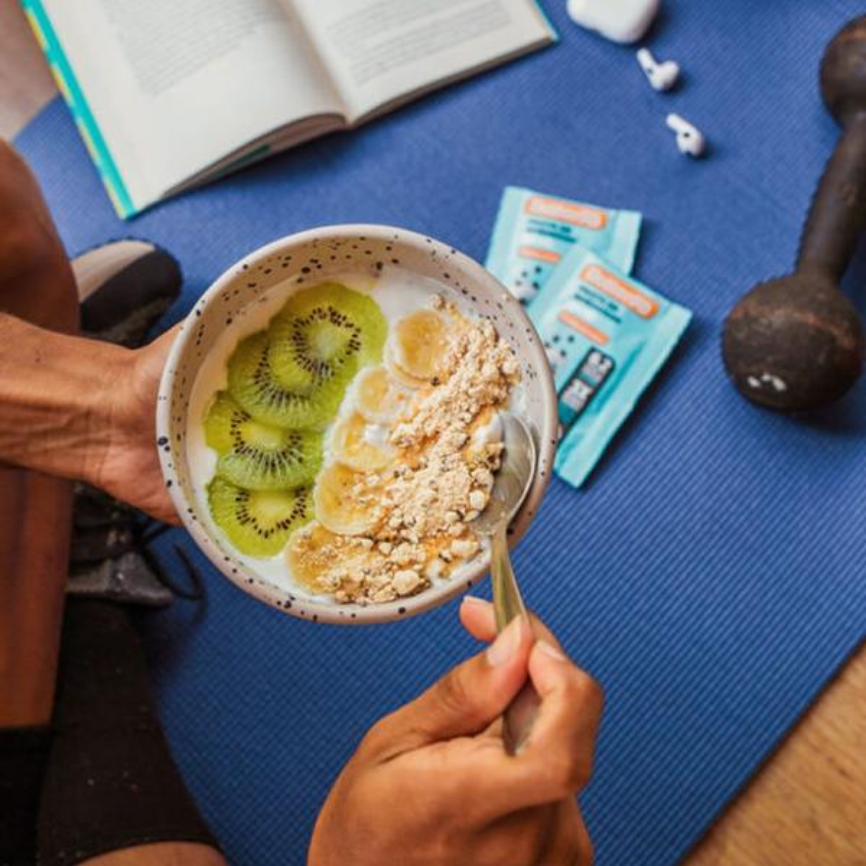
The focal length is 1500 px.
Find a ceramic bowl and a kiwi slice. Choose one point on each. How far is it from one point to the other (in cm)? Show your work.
Ceramic bowl: at (306, 272), depth ≈ 56.7 cm
Kiwi slice: at (325, 335), depth ≈ 57.5 cm
Difference across the image ≈ 2.4 cm
Depth difference = 57.5 - 56.7 = 0.8 cm
Distance = sqrt(difference across the image^2 + depth difference^2) = sqrt(2.4^2 + 0.8^2) = 2.5 cm
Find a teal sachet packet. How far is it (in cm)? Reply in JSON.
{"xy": [601, 352], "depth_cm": 79.0}
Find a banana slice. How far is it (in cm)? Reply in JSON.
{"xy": [345, 501], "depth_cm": 55.7}
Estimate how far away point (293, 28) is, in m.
0.820
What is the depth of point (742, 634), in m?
0.767
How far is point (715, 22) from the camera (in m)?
0.828
